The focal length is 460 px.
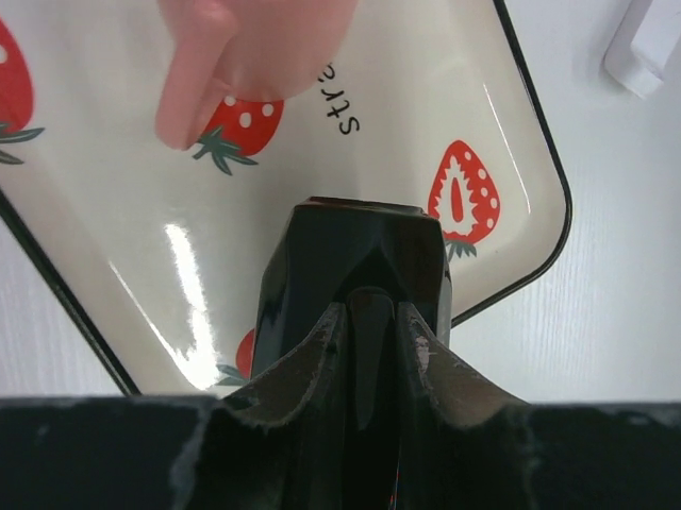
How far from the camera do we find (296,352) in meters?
0.10

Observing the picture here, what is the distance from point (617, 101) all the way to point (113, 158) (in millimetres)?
293

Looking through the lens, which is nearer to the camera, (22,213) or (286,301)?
(286,301)

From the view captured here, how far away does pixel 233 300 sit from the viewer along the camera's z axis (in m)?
0.25

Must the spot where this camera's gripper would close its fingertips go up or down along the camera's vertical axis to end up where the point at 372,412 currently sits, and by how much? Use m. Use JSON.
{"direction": "down", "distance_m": 0.025}

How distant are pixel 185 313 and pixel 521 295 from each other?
0.20 m

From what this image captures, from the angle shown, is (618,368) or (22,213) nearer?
(22,213)

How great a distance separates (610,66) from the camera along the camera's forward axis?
26.3 centimetres

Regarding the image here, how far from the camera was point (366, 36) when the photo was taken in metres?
0.24

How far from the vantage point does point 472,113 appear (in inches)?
10.16

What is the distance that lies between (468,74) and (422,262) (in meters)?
0.15

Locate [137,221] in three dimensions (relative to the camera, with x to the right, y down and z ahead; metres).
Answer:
(-0.099, -0.016, 0.234)

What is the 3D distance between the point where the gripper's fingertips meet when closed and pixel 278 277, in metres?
0.04

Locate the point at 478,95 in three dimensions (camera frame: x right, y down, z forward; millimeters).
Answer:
(79, -92, 257)

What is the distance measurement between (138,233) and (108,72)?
0.08 meters

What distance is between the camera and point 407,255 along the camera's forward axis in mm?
160

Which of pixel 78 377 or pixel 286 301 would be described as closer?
pixel 286 301

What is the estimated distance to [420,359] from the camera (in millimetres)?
94

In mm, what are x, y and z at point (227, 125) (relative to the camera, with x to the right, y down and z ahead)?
(-56, -65, 236)

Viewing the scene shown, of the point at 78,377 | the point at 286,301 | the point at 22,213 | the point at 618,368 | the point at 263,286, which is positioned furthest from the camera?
the point at 618,368

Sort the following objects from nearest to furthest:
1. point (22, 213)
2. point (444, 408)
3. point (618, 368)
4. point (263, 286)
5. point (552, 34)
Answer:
point (444, 408) < point (263, 286) < point (22, 213) < point (552, 34) < point (618, 368)

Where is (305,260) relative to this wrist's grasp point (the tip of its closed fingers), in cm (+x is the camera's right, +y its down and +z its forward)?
(-2.2, -1.7, 1.3)

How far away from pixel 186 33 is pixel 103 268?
0.432 ft

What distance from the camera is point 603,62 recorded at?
271mm

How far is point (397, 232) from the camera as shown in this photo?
0.528 ft

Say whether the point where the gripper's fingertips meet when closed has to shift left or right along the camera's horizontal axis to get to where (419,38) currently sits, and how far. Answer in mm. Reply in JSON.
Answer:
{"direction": "right", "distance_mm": 33}

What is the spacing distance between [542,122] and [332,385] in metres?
0.23
